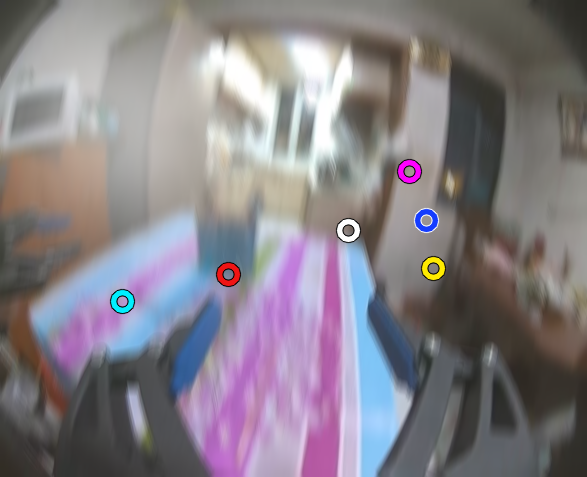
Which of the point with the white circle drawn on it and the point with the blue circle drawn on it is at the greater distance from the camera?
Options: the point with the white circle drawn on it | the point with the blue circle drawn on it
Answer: the point with the white circle drawn on it
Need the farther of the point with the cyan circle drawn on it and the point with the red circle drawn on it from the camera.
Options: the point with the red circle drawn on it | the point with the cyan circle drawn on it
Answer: the point with the red circle drawn on it
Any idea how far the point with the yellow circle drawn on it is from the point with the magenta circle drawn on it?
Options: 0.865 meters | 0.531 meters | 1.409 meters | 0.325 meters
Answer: 0.865 meters
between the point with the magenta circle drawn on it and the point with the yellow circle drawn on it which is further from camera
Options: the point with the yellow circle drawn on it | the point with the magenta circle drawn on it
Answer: the point with the yellow circle drawn on it
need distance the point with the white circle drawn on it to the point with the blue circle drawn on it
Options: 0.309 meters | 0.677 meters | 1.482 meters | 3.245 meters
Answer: 0.677 meters
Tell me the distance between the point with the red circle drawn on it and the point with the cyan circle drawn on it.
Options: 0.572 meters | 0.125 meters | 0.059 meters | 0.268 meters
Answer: 0.268 meters
